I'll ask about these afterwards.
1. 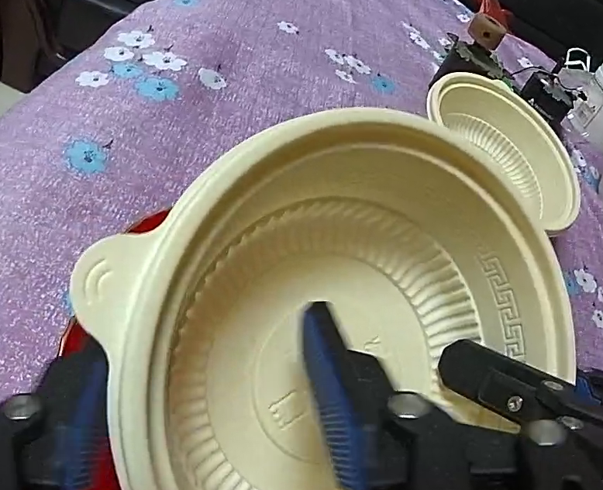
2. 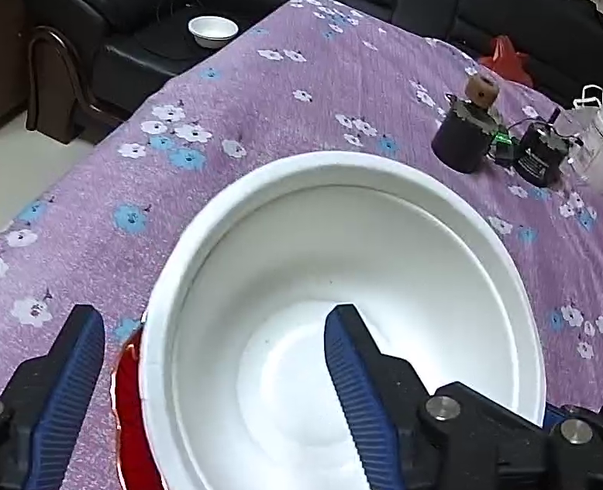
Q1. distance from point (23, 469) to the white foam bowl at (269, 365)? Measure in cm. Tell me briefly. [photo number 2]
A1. Approximately 11.7 centimetres.

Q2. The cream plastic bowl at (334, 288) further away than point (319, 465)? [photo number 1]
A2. Yes.

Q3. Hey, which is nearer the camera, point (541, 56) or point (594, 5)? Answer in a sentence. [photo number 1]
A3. That would be point (541, 56).

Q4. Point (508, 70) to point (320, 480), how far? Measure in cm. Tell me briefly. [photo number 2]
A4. ~123.6 centimetres

